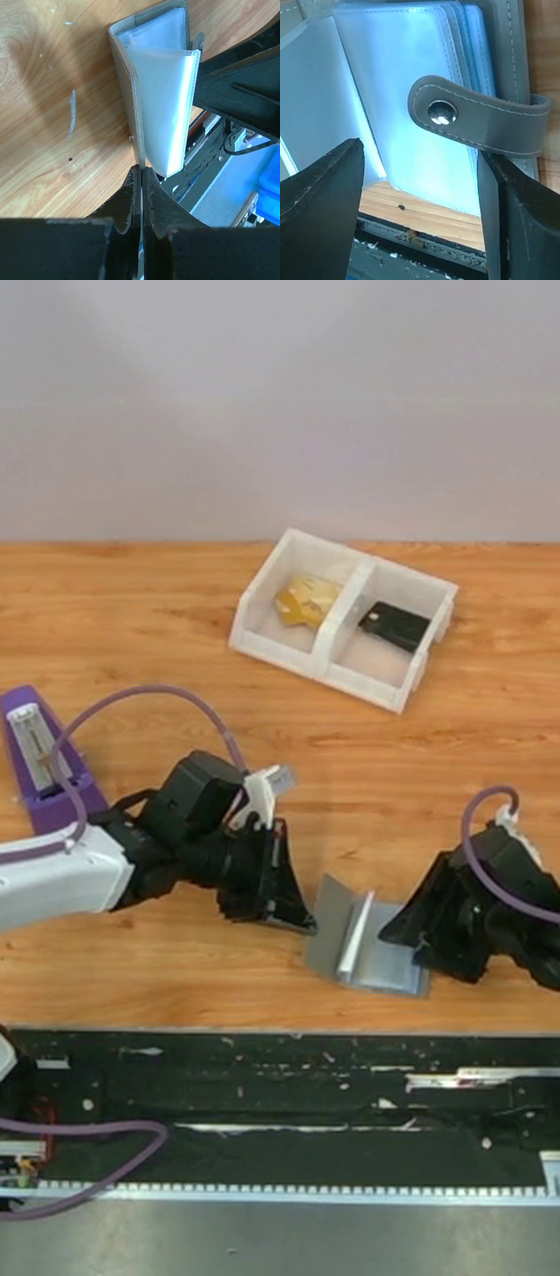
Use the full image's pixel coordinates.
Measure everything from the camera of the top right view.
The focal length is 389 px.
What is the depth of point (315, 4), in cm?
16.3
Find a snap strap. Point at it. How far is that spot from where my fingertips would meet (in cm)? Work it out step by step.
Where the fingertips would meet: pixel (418, 149), depth ≈ 14.9 cm
Snap strap: pixel (466, 114), depth ≈ 12.3 cm
Ahead = object depth - fingertip depth = 12.3 - 14.9 = -2.6 cm
Right of the fingertips ≈ 1.6 cm
Down from the fingertips ≈ -1.4 cm
Distance = √(ahead² + right² + down²) = √((-2.6)² + 1.6² + (-1.4)²) = 3.4 cm
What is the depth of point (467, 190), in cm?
16.5
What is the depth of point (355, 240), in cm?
30.1
